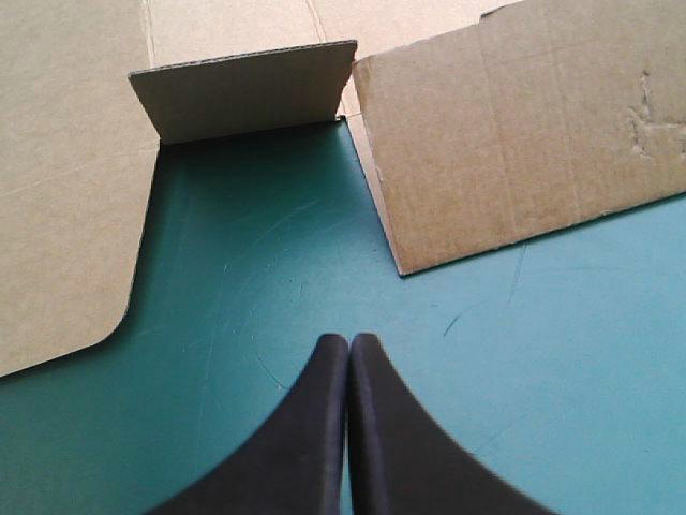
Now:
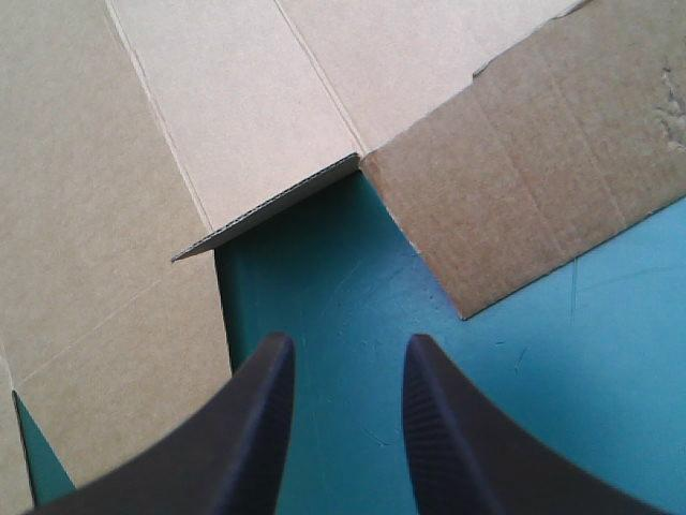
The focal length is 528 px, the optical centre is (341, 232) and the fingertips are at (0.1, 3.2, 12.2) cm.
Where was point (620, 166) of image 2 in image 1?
[587, 154]
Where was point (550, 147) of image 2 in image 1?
[531, 112]
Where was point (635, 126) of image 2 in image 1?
[608, 117]
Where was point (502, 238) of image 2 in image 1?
[464, 193]
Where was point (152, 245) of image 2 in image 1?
[92, 131]
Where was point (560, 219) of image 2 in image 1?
[522, 191]
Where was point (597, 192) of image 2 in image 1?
[561, 174]
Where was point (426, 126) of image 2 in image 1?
[426, 48]
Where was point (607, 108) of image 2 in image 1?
[588, 91]
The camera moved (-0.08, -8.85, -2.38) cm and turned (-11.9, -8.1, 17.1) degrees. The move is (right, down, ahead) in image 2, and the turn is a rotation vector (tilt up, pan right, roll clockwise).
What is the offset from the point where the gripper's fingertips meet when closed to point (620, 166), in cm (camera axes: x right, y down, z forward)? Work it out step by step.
Match in image 1: (587, 154)
Lens distortion: small
Without the rotation = (587, 154) rotated by (11.9, 8.1, -17.1) degrees = (649, -68)
Parallax in y = -68 − 166 = -234 px
Pixels from centre = -68 − 232 = -300 px
Depth = (focal length × move down − pixels from centre × move ahead) / parallax = (528 × (-8.85) − (-300) × (-2.38)) / (-234) = (-4672.8 − 714) / (-234) = -5386.8 / (-234) = 23.0 cm
Right of the camera ≈ 12.0 cm
Down from the camera ≈ -2.8 cm
From the fingertips = (right, down, depth) − fingertips = (12.0, -2.8, 23.0) − (0.1, 3.2, 12.2) = (11.9, -6.0, 10.8) cm
Between the fingers? no
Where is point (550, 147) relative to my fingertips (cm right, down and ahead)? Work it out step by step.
Match in image 1: (531, 112)
Lens distortion: small
Without the rotation = (531, 112) rotated by (11.9, 8.1, -17.1) degrees = (571, -94)
Parallax in y = -94 − 147 = -241 px
Pixels from centre = -94 − 232 = -326 px
Depth = (focal length × move down − pixels from centre × move ahead) / parallax = (528 × (-8.85) − (-326) × (-2.38)) / (-241) = (-4672.8 − 775.88) / (-241) = -5448.68 / (-241) = 22.6 cm
Right of the camera = (x − centre x) × depth / focal length = (550 − 341) × 22.6 / 528 = 8.9 cm
Down from the camera = (y − centre y) × depth / focal length = (147 − 232) × 22.6 / 528 = -3.6 cm
From the fingertips = (right, down, depth) − fingertips = (8.9, -3.6, 22.6) − (0.1, 3.2, 12.2) = (8.8, -6.8, 10.4) cm
Between the fingers? no
